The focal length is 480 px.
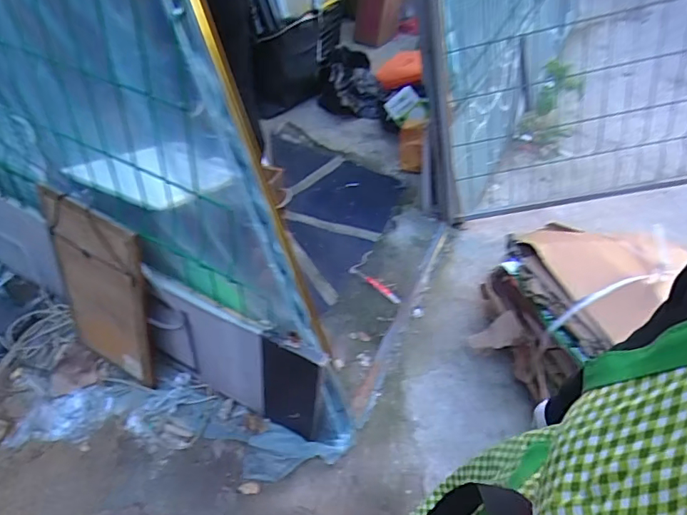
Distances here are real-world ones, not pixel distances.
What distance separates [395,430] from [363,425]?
10.0cm

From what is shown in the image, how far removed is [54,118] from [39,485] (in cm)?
95.8

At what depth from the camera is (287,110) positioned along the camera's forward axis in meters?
2.749

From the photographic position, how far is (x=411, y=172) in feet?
7.896

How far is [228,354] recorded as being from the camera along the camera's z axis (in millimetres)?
1312

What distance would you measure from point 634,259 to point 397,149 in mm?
1354

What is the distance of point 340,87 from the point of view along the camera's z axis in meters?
2.761

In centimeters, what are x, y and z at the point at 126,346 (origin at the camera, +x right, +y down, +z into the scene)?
(-63.2, 25.9, 134.8)

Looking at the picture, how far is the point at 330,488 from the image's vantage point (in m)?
1.294

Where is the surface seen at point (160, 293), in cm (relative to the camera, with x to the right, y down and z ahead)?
(-48.4, 9.5, 122.4)

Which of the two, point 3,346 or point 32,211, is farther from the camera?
point 3,346

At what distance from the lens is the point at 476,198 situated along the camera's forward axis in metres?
2.154

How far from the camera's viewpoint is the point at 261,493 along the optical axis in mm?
1273

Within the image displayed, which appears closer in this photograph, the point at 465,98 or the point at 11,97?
the point at 11,97

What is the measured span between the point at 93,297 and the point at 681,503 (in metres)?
1.351

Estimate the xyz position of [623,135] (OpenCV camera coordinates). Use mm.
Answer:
(1033, -454, 1837)

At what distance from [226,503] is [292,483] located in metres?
0.180

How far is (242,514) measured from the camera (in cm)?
123.0

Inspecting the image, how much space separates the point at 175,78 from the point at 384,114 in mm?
2019

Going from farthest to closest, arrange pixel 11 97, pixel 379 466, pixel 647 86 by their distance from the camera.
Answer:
pixel 647 86 > pixel 379 466 > pixel 11 97

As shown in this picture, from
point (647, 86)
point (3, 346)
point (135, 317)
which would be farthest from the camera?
point (647, 86)

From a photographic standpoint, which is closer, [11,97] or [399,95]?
[11,97]

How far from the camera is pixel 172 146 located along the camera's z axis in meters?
0.845
